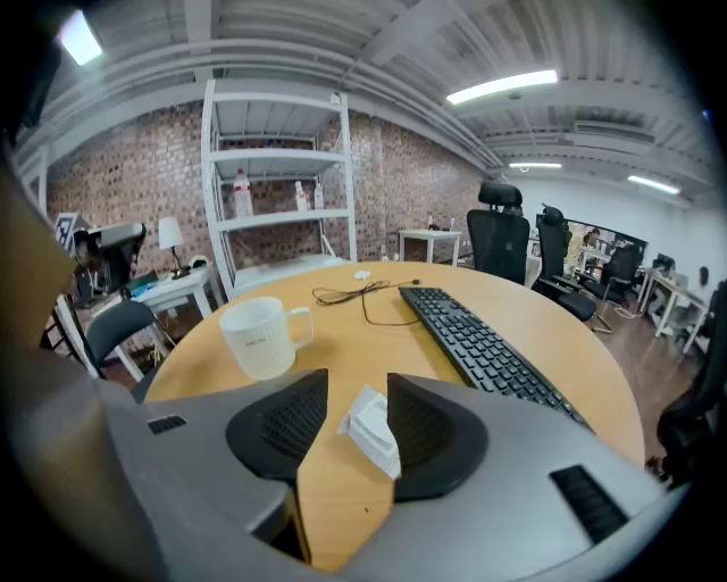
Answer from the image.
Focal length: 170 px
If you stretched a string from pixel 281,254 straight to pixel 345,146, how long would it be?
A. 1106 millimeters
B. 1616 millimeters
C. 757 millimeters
A. 1106 millimeters
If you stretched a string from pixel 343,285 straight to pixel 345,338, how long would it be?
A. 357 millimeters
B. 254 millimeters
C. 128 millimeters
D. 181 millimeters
B. 254 millimeters
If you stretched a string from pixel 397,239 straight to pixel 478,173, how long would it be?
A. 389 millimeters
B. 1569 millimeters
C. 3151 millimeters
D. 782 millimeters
C. 3151 millimeters
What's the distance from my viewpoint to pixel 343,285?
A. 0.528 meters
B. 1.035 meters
A. 0.528 meters
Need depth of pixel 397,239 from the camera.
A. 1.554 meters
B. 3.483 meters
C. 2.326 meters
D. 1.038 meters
C. 2.326 meters
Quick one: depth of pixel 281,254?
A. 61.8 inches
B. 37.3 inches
A. 61.8 inches
